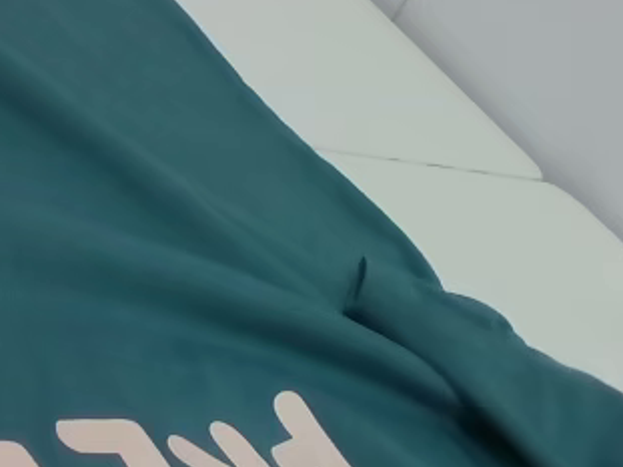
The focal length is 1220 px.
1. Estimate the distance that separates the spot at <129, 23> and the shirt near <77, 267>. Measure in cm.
23.4 cm.
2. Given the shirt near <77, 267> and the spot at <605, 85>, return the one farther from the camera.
The spot at <605, 85>.
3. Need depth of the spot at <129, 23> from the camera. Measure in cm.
58.5 cm.
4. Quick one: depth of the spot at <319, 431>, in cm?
39.9 cm.
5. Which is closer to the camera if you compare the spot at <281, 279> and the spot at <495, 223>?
The spot at <281, 279>.
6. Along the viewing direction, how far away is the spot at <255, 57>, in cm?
67.5 cm.
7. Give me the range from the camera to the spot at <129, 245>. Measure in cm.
40.0 cm.
